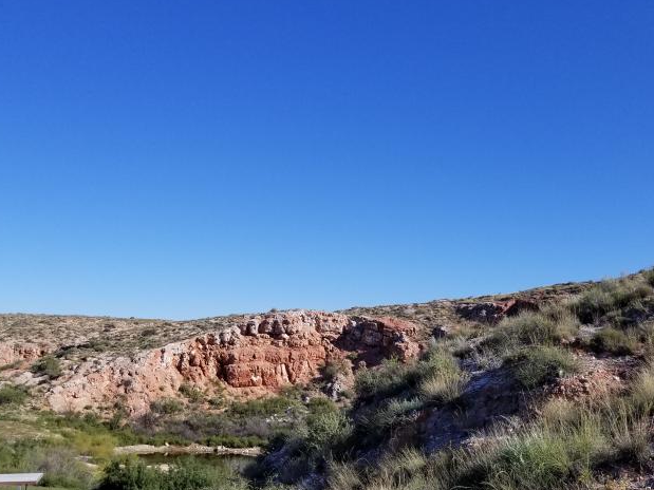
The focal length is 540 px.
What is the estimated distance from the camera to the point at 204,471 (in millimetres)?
20715

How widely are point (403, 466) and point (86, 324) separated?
48613 millimetres

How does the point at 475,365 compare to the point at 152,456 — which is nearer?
the point at 475,365

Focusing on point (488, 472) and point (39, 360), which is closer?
point (488, 472)

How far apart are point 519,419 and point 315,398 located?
33.4m

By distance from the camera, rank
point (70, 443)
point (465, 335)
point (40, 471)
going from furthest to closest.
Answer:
point (70, 443), point (40, 471), point (465, 335)

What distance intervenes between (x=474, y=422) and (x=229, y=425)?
30.4 meters

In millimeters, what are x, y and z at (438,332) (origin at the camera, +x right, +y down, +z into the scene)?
(8199, 6448, 38569)

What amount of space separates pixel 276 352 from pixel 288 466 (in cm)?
3141

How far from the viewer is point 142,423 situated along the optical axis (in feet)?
113

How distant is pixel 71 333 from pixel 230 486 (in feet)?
137

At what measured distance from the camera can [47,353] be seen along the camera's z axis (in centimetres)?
4014

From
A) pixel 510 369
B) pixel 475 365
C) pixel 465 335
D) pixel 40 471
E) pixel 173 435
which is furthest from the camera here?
pixel 173 435

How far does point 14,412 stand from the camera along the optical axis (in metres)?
30.2

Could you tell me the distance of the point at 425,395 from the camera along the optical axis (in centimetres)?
901

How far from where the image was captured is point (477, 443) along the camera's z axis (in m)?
6.25

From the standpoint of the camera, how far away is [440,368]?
9.80 metres

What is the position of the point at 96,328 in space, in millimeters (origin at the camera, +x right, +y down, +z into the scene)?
(-20000, 7455, 47542)

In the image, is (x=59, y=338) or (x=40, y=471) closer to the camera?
(x=40, y=471)

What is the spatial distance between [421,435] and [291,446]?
5319 millimetres

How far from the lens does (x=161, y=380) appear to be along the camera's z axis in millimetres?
38071

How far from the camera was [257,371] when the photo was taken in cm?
4103

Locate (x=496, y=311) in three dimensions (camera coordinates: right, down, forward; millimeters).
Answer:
(12352, 4898, 38406)
